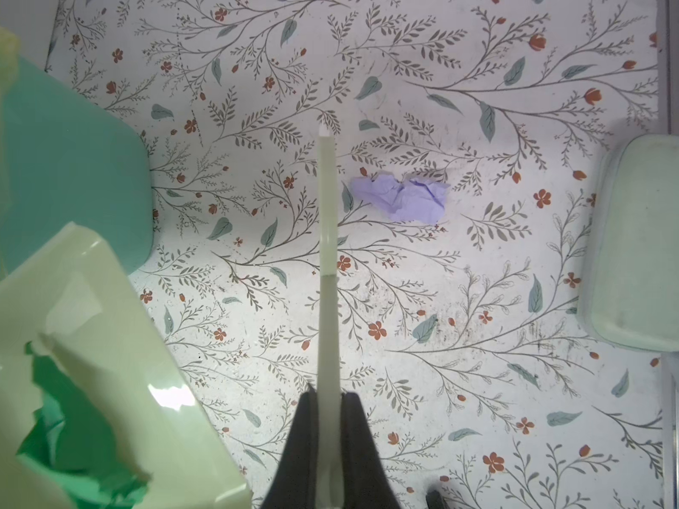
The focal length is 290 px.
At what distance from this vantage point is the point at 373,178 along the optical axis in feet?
1.011

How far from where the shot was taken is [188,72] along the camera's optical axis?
0.341 m

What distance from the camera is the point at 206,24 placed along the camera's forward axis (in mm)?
340

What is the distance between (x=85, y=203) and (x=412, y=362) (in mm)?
339

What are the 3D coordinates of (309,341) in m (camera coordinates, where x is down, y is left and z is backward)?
(0.090, 0.034, -0.315)

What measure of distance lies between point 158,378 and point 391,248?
235 mm

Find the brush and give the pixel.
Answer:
(326, 198)

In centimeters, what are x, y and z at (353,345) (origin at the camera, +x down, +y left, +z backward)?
(9.2, -1.5, -30.9)

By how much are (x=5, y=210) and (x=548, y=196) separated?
0.435m

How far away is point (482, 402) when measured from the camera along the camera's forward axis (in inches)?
11.47

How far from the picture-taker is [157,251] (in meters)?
0.341

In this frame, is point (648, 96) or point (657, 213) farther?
point (648, 96)

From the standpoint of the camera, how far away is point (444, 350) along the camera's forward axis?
0.974 ft

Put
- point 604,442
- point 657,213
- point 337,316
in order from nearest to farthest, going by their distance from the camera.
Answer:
point 337,316 < point 657,213 < point 604,442

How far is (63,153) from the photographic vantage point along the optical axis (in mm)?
227

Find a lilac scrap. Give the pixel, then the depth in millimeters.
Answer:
(403, 198), 290 millimeters

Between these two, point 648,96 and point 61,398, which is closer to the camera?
point 61,398

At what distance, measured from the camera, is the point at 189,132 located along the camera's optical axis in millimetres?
339

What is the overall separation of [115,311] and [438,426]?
300 millimetres
